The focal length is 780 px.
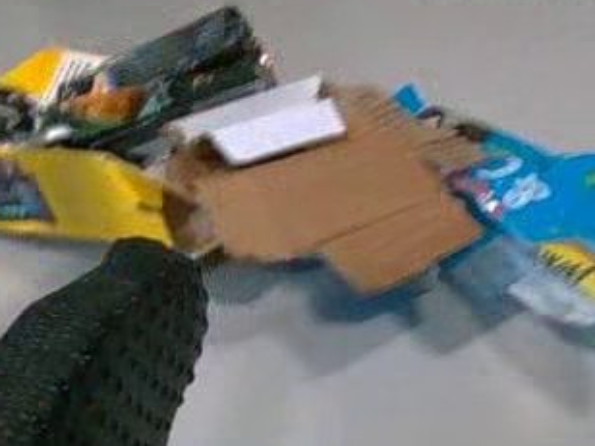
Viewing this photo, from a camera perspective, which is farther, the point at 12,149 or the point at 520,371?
the point at 12,149

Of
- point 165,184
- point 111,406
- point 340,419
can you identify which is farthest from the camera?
point 165,184

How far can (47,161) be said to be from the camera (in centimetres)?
29.5

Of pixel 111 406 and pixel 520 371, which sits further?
pixel 520 371

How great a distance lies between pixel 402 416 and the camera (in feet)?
0.699

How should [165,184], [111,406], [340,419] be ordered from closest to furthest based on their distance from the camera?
[111,406], [340,419], [165,184]

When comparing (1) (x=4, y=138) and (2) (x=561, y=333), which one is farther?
(1) (x=4, y=138)

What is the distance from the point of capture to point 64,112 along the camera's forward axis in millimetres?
327

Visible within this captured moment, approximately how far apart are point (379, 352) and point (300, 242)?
4.2 centimetres

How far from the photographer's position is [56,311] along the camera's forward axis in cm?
8.1

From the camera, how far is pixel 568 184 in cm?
24.1

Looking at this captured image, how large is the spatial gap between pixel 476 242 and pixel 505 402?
2.15 inches

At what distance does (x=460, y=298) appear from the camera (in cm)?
25.2

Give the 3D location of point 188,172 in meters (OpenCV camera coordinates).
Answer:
(-0.038, -0.018, 0.282)

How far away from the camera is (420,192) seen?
0.252 meters

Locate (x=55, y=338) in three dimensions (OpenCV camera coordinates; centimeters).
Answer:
(-2.2, 1.1, 7.7)

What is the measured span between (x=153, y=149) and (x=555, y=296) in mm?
183

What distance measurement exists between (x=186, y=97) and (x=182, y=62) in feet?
0.075

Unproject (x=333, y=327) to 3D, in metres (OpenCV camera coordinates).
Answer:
(0.012, 0.034, 0.252)

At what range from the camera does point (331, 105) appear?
289mm

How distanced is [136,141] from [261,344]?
0.118m

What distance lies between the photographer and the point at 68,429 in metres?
0.071
